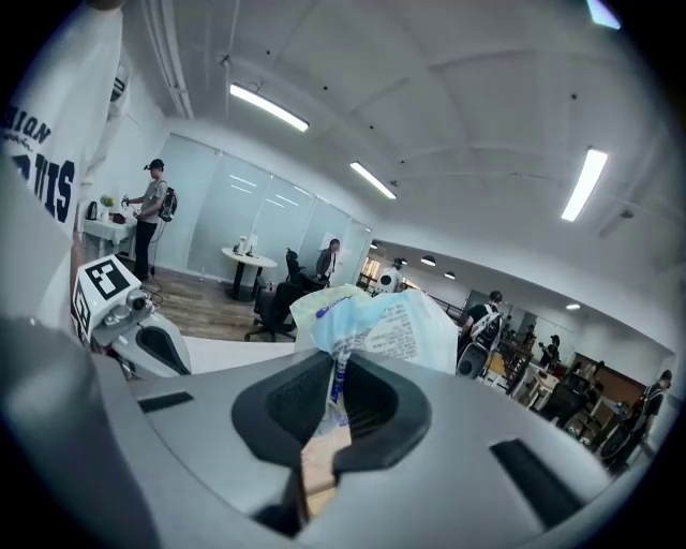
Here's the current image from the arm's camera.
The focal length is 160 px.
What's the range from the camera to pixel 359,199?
roughly 414.5 centimeters
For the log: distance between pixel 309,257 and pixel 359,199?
roughly 206.4 centimeters
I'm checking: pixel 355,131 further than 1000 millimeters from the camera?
yes
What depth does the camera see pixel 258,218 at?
roughly 295.2 centimeters
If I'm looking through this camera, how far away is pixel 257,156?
roughly 255.9 centimeters
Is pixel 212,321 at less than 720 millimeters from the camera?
no
